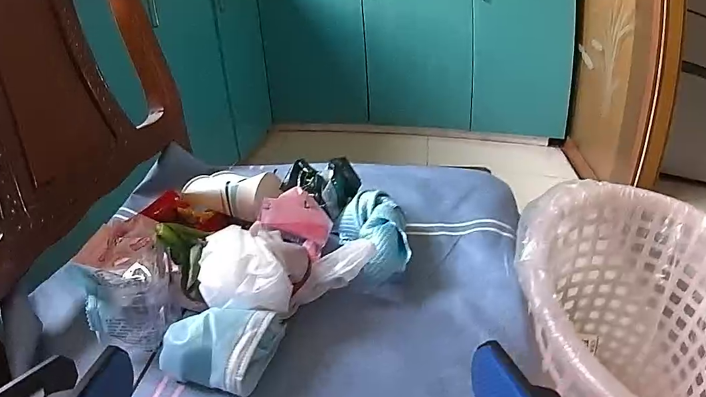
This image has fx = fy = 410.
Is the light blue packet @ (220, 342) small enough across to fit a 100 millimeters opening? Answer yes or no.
Yes.

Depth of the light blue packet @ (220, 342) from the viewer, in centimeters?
About 23.6 centimeters.

